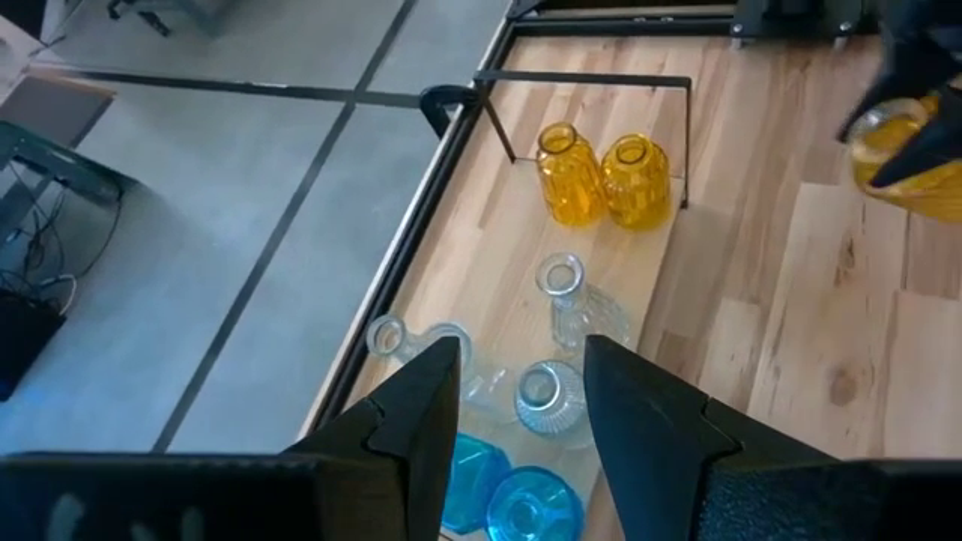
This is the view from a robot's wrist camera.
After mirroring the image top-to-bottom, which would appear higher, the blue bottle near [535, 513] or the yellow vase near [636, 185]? The blue bottle
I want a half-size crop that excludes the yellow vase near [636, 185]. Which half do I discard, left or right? Right
